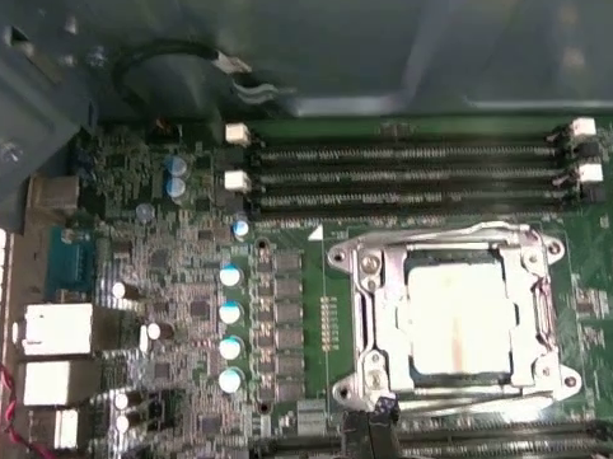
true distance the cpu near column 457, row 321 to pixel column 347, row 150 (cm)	9
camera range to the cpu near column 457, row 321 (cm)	20
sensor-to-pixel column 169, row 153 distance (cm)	23
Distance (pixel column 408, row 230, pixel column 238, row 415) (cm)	10
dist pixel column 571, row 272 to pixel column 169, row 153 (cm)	19
